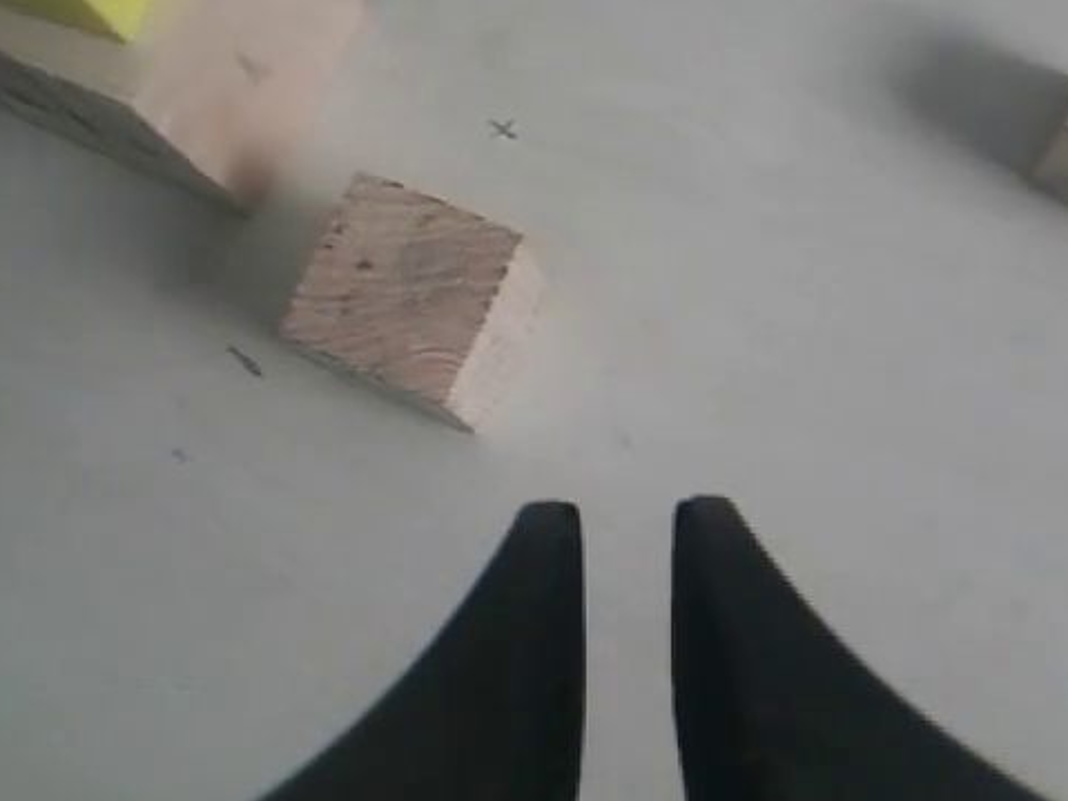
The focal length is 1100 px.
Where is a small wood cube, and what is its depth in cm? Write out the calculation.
Pixel: (418, 295)
Edge pixels: (378, 384), (464, 210)
Size in pixels = √((464 − 378)² + (384 − 210)²) = 194 px
Physical size ≈ 5.0 cm
Distance from the camera = focal length × physical size ÷ size in pixels = 1100 × 5.0 ÷ 194 = 28.4 cm
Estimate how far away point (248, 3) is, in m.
0.303
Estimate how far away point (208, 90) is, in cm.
30.3
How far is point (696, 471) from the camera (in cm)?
31.4
